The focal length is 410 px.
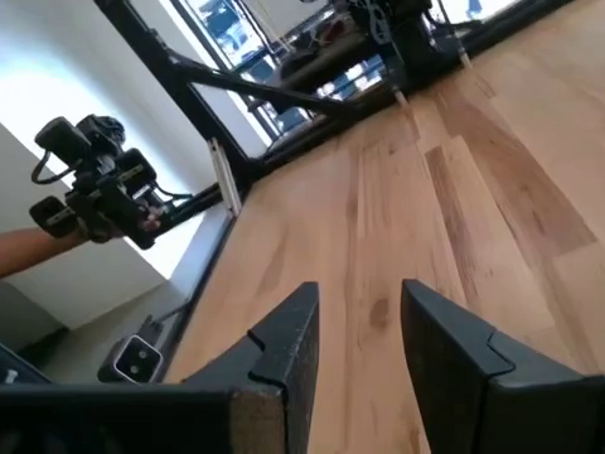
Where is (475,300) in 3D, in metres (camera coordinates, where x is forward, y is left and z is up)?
(0.266, -0.115, -0.049)

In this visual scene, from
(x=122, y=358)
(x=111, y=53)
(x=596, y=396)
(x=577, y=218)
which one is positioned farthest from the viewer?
(x=111, y=53)

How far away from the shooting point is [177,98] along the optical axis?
70.0 centimetres

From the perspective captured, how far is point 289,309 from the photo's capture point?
3.36 inches

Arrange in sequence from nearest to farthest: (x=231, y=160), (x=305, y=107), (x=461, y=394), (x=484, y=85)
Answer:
(x=461, y=394)
(x=484, y=85)
(x=305, y=107)
(x=231, y=160)

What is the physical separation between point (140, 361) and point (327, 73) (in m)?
0.81

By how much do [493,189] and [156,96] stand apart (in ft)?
10.85

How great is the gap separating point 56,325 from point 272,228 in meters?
3.54

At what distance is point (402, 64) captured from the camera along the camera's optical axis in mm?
653

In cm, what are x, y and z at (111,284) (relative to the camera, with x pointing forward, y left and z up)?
(319.0, 146.2, -44.0)

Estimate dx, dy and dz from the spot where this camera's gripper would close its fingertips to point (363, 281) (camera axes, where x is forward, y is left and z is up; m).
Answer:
(0.246, -0.038, -0.029)

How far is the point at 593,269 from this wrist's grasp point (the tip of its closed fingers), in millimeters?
199

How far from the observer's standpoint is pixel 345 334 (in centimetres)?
31.6

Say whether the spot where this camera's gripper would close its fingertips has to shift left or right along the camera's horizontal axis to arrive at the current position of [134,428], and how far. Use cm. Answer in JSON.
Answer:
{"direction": "left", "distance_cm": 3.0}

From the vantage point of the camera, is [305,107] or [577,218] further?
[305,107]

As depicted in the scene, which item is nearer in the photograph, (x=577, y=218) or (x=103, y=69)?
(x=577, y=218)

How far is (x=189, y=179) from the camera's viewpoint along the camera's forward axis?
359.4 cm

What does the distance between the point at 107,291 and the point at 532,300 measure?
3.45 metres

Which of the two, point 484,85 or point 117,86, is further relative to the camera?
point 117,86

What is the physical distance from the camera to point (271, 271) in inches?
18.44

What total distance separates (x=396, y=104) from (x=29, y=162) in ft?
8.72

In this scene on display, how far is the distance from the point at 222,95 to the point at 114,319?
9.643 feet

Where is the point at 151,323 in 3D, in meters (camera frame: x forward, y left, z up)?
(0.505, 0.183, -0.117)

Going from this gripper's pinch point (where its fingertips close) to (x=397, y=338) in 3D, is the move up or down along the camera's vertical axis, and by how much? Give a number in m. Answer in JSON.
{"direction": "down", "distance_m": 0.059}

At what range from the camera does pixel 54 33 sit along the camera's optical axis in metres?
2.93

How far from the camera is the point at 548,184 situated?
0.31m

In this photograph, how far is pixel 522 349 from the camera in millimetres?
66
